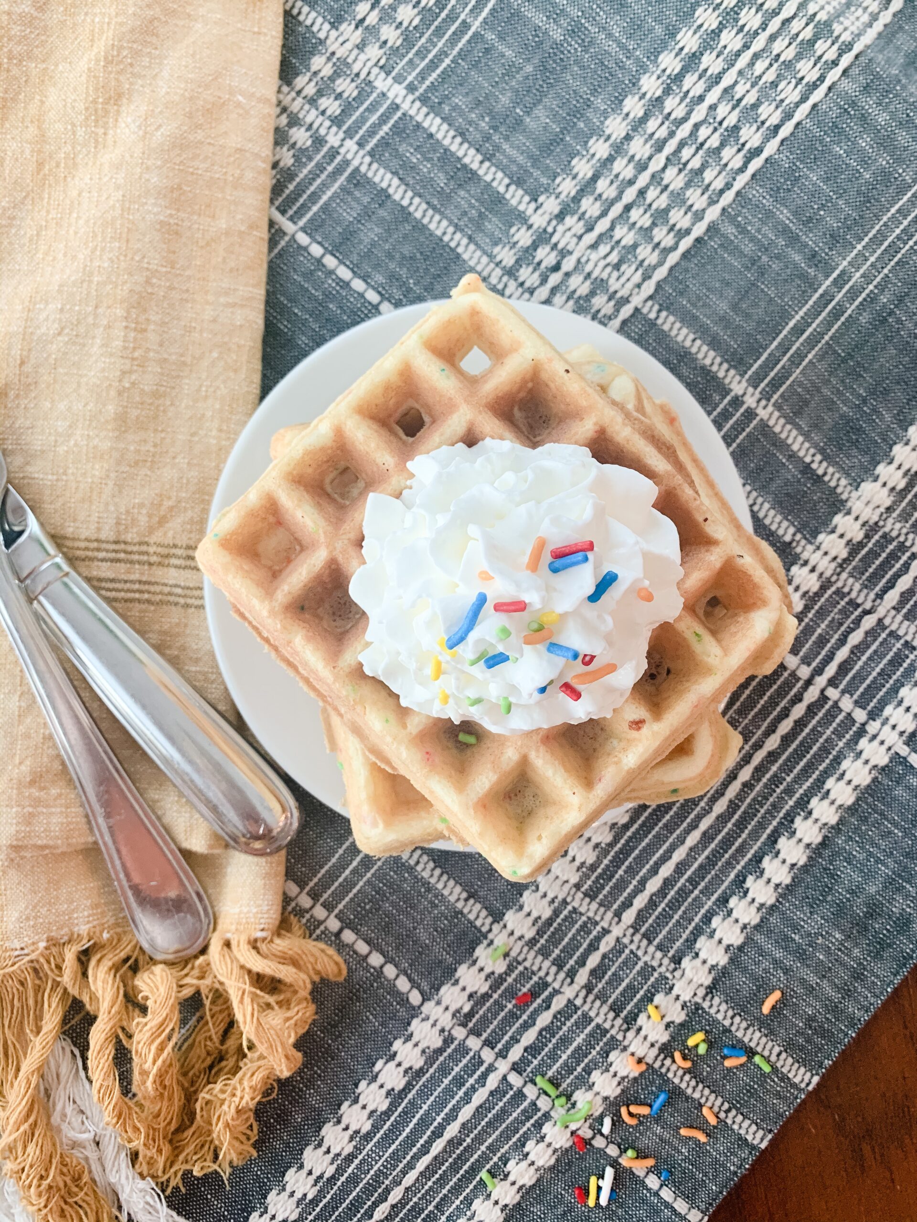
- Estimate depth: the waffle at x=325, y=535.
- 35.7 centimeters.
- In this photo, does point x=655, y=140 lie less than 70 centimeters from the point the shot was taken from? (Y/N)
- Y.
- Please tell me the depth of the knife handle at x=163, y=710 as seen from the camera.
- 41.7 centimeters.
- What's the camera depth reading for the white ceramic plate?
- 42.1 centimeters.
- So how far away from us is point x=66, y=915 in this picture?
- 43.1 centimeters.
